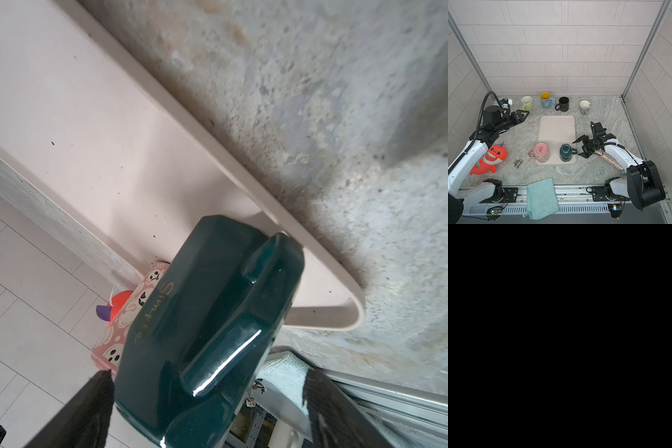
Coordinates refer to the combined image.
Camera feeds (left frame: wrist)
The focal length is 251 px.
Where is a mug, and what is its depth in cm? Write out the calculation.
Position in the image: (202, 329)
Edges: (147, 302), (262, 362)
Apparent size = √((262 - 147)² + (362 - 302)²) = 130 px
Physical size ≈ 6.9 cm
Distance = focal length · physical size / apparent size = 251 · 6.9 / 130 = 13.3 cm
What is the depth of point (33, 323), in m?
0.686
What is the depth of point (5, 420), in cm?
62.4
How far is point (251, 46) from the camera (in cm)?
8.3
